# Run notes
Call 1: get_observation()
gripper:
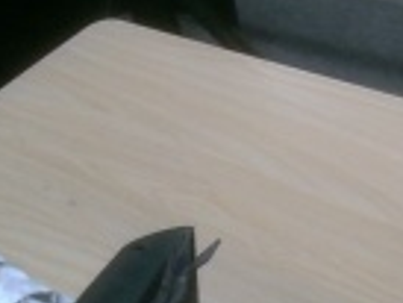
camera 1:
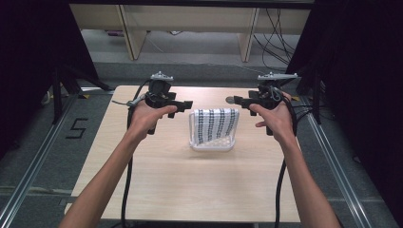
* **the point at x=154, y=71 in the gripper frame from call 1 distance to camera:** 61.0 cm
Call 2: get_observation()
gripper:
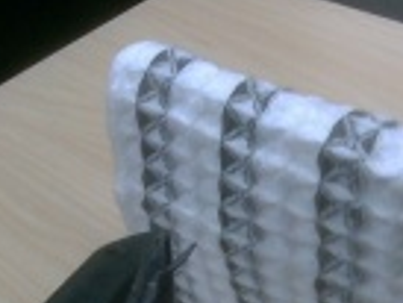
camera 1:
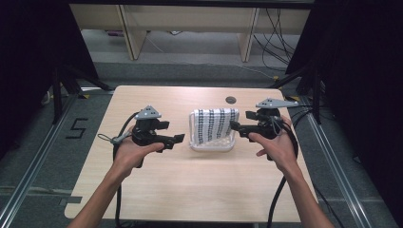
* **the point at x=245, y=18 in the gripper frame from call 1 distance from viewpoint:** 181.5 cm
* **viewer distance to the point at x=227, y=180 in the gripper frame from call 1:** 47.7 cm
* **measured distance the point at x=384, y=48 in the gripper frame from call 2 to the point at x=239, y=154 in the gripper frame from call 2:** 39.1 cm
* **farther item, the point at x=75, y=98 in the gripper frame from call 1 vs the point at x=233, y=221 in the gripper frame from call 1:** the point at x=75, y=98 in the gripper frame from call 1
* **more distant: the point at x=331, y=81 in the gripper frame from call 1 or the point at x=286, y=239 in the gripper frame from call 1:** the point at x=331, y=81 in the gripper frame from call 1
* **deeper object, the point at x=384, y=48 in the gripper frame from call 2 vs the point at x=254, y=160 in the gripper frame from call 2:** the point at x=384, y=48 in the gripper frame from call 2
